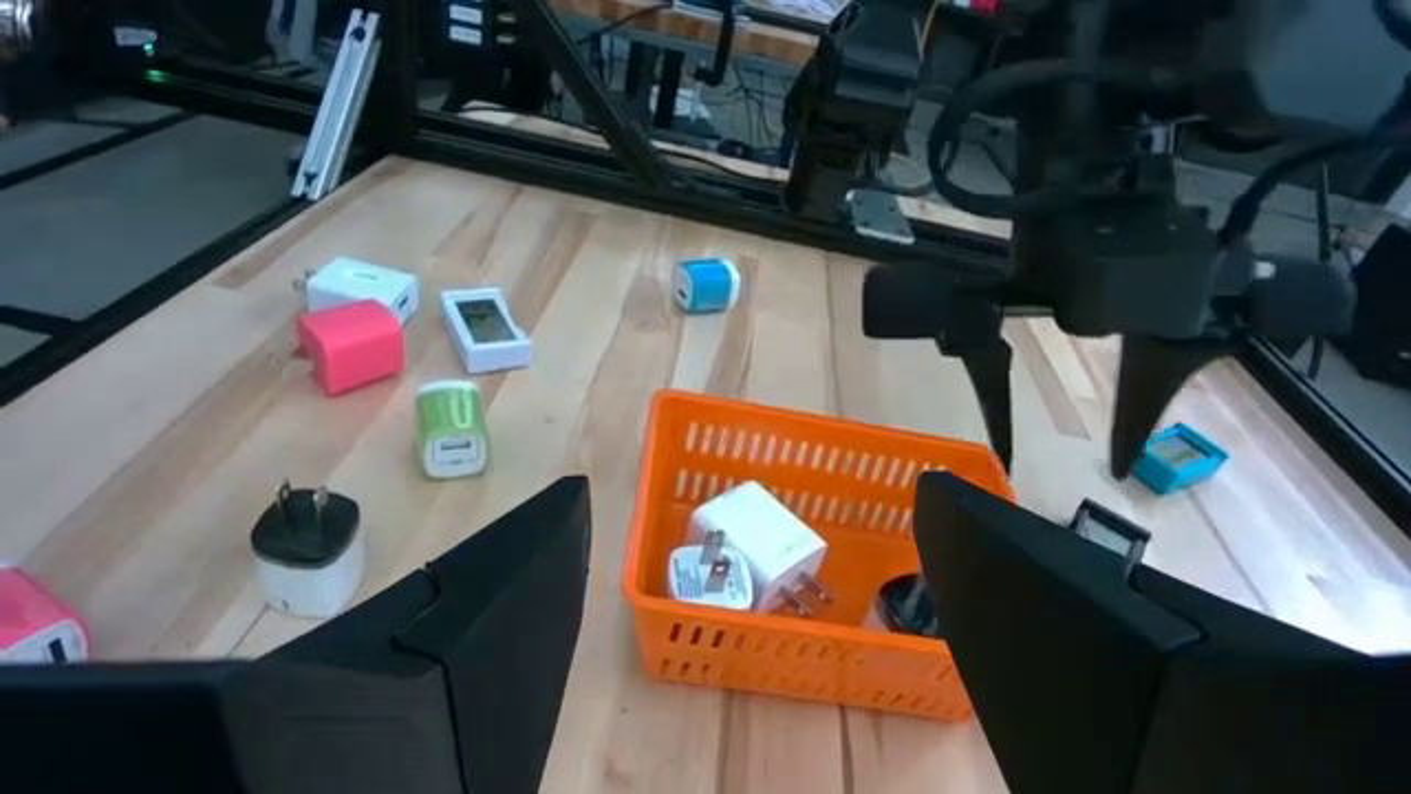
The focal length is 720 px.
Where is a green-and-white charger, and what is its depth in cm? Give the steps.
Location: (453, 431)
Opposite edges: (445, 379), (455, 478)
Size in pixels = √((455 − 445)² + (478 − 379)²) = 100 px
True size ≈ 4.5 cm
Distance = focal length × true size / size in pixels = 720 × 4.5 / 100 = 32.4 cm
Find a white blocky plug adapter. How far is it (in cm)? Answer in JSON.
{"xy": [748, 543], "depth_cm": 28.5}
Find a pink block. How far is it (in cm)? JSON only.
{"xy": [349, 347], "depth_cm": 33.9}
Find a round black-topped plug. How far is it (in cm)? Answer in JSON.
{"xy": [300, 543], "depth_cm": 23.9}
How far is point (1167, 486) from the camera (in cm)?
40.9
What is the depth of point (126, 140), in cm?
234.7
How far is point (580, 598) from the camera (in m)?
0.10
